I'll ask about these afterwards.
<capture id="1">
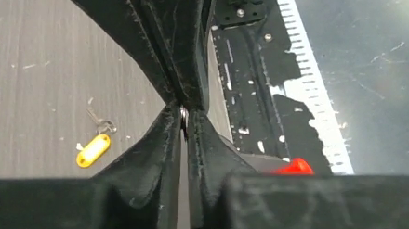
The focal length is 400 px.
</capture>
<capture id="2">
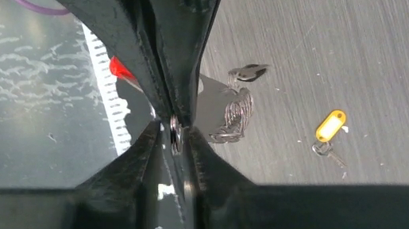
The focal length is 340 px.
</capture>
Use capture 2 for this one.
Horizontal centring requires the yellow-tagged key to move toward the left.
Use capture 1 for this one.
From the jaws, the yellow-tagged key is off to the left as seen in the photo.
